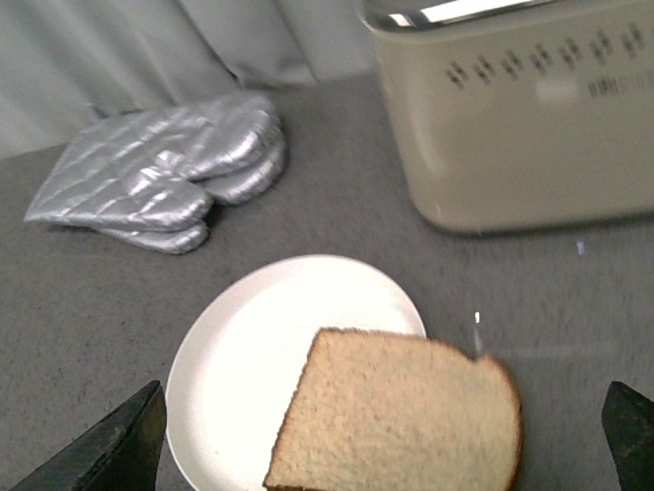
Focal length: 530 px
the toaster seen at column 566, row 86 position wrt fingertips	111 millimetres to the right / 19 millimetres up / 204 millimetres forward
